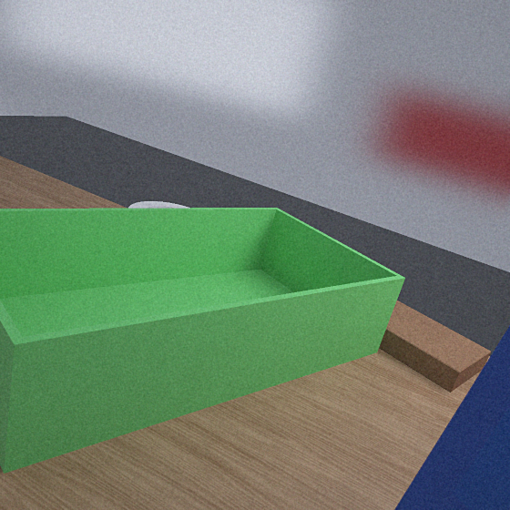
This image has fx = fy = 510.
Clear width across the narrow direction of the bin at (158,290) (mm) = 190
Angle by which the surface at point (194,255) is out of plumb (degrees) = 0
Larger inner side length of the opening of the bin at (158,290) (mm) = 366
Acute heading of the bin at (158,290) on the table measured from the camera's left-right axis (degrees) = 40
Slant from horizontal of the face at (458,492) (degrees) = 77
